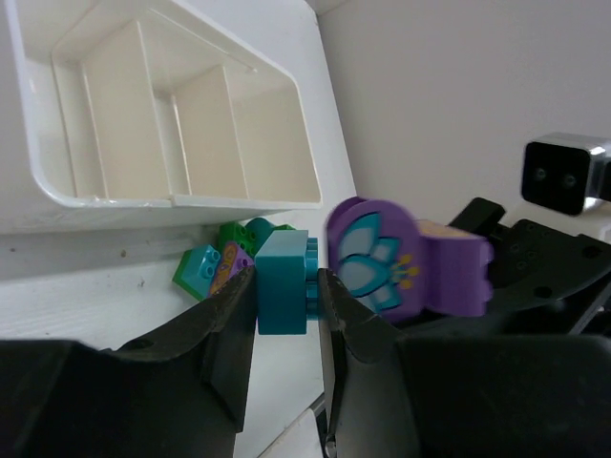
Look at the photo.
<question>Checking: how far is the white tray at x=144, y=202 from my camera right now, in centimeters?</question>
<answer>18.9 cm.</answer>
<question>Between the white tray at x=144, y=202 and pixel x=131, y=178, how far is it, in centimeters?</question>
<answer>7.7 cm.</answer>
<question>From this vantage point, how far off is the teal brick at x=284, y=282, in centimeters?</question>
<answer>13.8 cm.</answer>
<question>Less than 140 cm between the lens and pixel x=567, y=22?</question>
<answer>Yes.</answer>
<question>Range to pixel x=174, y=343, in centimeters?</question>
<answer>7.5 cm.</answer>
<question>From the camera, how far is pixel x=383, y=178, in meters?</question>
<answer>0.790 m.</answer>
